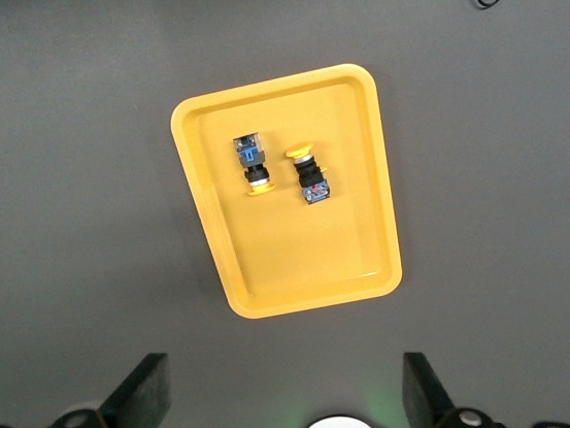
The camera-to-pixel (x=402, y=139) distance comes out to 54.2 cm.
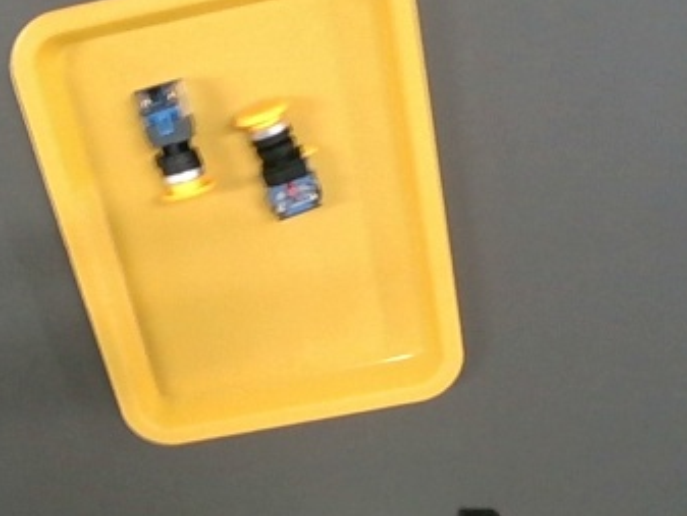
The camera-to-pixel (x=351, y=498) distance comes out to 67.6 cm.
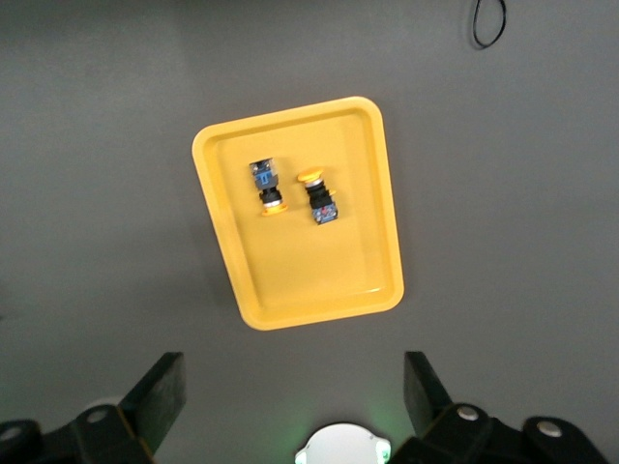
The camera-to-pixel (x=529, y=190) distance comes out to 56.6 cm.
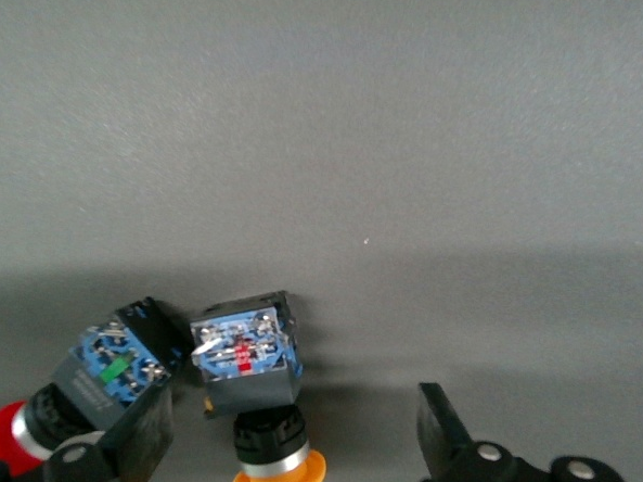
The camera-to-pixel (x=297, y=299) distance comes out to 18.1 cm.
